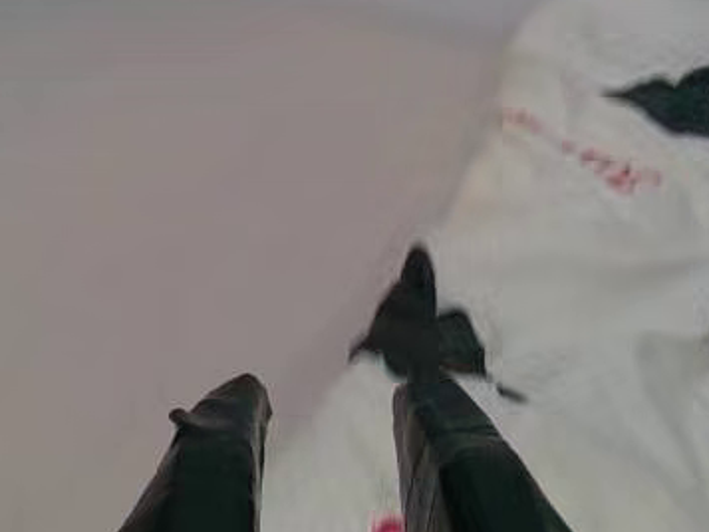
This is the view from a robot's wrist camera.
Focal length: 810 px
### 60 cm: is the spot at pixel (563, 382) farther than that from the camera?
no

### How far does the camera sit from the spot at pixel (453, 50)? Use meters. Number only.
0.880

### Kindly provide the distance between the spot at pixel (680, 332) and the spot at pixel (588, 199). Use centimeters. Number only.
12.3

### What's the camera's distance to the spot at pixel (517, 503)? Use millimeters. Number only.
75

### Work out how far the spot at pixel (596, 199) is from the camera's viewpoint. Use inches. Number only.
23.1

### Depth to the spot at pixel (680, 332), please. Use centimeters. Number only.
50.1

